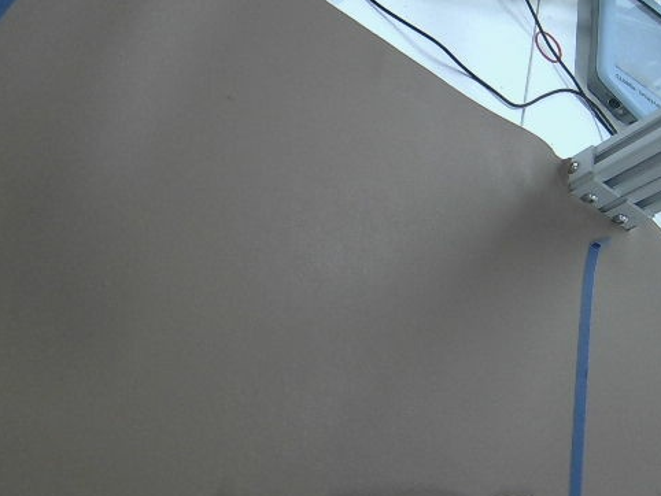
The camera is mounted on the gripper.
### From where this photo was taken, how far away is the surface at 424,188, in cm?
38.8cm.

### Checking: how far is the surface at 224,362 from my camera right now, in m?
0.285m.

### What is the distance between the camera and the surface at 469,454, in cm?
I'd estimate 32.9cm.

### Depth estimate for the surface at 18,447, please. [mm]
Approximately 232mm.

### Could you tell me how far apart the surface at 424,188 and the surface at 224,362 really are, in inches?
Estimated: 6.7in.

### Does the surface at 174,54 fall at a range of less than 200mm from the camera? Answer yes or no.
No

